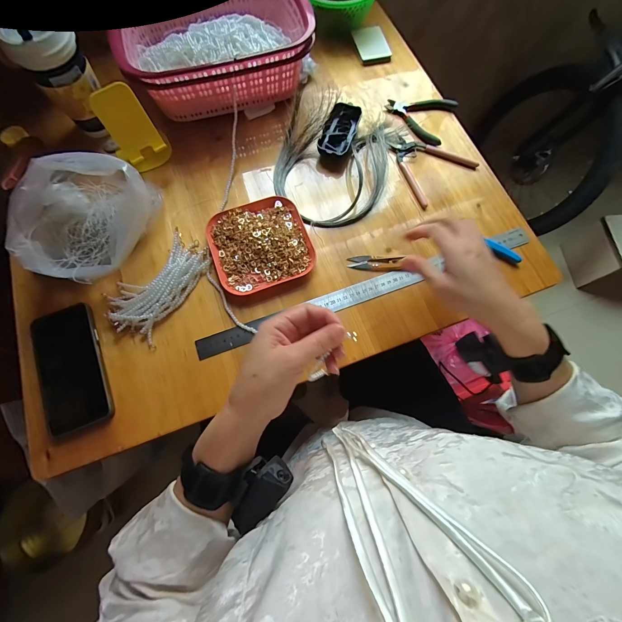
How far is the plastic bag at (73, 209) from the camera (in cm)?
40.3
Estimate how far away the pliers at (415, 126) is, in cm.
54.1
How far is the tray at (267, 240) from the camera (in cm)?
45.1
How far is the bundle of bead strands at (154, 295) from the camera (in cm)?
42.7
